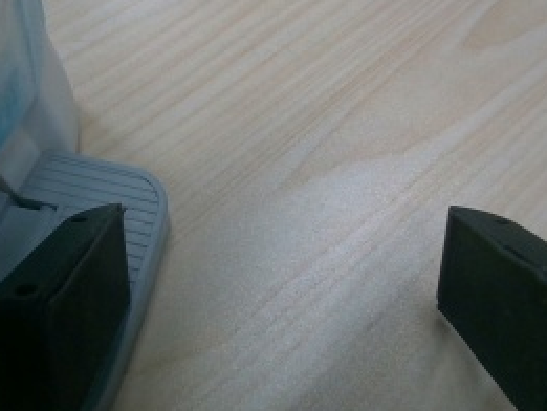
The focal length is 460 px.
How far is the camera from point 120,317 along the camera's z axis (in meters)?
0.092

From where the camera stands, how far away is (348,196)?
5.29 inches

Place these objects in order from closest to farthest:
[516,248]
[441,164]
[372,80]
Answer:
[516,248]
[441,164]
[372,80]

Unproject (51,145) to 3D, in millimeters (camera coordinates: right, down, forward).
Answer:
(-63, -17, 126)

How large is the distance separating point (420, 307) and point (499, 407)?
0.027 metres

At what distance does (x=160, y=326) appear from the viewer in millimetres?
114

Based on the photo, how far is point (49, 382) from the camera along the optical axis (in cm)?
6.4

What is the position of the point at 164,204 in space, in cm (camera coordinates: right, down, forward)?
(-3.0, 0.0, 12.4)

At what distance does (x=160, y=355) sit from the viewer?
110mm

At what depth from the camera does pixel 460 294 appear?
89mm

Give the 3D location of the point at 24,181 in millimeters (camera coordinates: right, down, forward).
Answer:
(-67, -7, 119)

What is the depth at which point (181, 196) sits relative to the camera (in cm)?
13.5

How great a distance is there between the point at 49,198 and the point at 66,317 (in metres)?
0.062

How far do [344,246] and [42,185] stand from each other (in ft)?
0.275

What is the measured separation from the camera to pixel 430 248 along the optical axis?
0.125 meters

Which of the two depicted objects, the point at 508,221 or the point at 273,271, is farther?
the point at 273,271

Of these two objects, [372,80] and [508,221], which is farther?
[372,80]

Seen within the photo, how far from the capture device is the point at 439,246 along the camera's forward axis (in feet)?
0.411

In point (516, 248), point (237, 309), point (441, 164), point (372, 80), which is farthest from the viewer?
point (372, 80)

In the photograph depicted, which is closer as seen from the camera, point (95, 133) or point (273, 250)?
point (273, 250)

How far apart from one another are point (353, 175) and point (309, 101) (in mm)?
33

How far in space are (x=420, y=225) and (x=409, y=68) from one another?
6.5 centimetres
